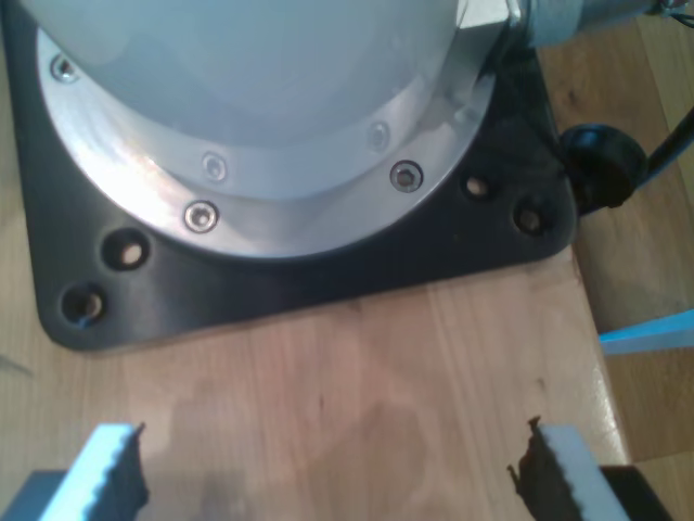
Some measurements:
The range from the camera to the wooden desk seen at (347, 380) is 178 millimetres.
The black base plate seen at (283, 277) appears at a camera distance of 167 millimetres.
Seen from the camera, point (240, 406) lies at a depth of 176 millimetres.
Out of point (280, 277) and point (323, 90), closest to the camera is point (323, 90).
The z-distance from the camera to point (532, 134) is 184 millimetres.
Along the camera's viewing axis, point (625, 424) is 1009 millimetres out.
